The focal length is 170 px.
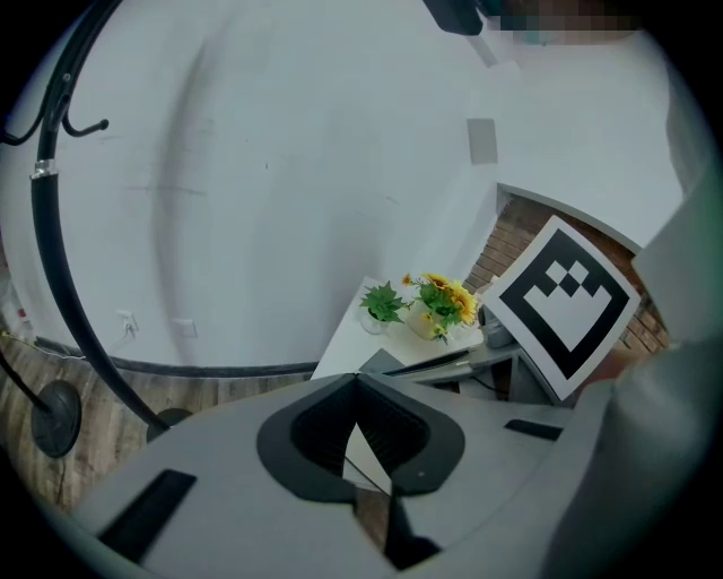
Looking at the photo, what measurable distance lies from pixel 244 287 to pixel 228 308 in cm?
11.5

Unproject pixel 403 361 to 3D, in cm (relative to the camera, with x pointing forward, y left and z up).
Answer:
(32.8, -9.1, -14.9)

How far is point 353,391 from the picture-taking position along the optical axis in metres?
0.10

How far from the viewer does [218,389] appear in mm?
669

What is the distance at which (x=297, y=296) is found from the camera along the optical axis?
0.68m

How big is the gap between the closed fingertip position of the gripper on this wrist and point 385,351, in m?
0.24

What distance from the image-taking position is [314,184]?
48.7 cm

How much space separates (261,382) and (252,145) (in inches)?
43.31

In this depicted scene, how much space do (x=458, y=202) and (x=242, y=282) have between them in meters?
1.05

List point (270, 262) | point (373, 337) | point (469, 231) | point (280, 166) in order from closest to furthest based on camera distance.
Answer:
point (373, 337) → point (280, 166) → point (270, 262) → point (469, 231)

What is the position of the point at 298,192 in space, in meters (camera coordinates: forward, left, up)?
(0.479, 0.191, 0.302)

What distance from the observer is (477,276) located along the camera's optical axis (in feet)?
2.79

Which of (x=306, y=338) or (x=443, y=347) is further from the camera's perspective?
(x=306, y=338)

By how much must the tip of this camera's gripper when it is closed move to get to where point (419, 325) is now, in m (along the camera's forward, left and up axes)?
(0.306, -0.146, -0.040)

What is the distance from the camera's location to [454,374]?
84 millimetres

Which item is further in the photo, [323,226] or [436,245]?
[436,245]

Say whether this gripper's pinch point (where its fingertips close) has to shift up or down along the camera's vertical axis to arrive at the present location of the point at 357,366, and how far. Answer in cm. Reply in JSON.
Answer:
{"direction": "down", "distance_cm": 8.1}

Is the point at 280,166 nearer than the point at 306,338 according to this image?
Yes

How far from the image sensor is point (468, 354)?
4.25 inches

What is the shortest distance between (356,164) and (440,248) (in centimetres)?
59.2

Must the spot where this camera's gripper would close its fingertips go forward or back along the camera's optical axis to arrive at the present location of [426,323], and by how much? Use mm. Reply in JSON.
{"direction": "forward", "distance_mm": 284}

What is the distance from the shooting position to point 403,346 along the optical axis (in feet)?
1.22

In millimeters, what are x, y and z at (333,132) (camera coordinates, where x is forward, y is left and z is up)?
(417, 79, 485)

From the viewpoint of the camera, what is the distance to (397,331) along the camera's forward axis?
1.348 ft

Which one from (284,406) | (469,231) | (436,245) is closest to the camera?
(284,406)

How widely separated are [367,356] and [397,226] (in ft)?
1.95

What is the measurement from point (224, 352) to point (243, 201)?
2.185ft
